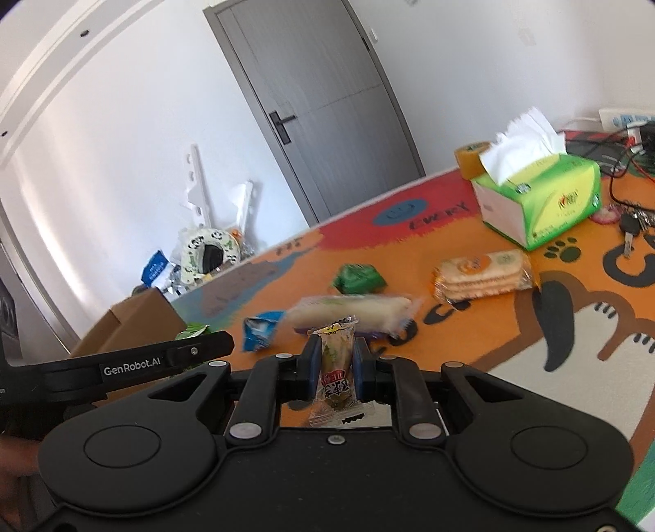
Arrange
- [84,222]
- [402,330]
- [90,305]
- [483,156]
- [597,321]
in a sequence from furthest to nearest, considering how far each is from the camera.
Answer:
1. [90,305]
2. [84,222]
3. [483,156]
4. [402,330]
5. [597,321]

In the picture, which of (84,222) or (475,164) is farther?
(84,222)

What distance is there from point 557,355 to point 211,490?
21.4 cm

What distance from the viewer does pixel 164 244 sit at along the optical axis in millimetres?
1968

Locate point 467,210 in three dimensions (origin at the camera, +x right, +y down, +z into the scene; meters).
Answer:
(0.184, -0.083, 0.398)

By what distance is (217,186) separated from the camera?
1861mm

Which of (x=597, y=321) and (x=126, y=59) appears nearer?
(x=597, y=321)

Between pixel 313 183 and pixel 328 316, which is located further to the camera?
pixel 313 183

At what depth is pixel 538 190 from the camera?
0.236m

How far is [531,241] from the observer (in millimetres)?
255

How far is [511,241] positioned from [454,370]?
0.866ft

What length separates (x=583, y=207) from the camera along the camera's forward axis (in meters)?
0.244

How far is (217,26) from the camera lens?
1.401m

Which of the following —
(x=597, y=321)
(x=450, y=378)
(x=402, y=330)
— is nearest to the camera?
(x=450, y=378)

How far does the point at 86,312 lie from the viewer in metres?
2.108

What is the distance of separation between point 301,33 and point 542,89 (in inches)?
62.05

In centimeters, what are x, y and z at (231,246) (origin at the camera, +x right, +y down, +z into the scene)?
(-61.0, -13.7, 172.3)

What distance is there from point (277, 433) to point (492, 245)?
0.315 m

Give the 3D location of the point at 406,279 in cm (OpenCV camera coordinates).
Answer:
(7.6, 1.0, 32.6)

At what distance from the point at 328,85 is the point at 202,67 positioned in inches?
33.16

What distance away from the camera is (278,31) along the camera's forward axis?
148.5cm

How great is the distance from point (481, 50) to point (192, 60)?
5.638ft

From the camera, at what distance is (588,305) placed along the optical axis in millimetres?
178
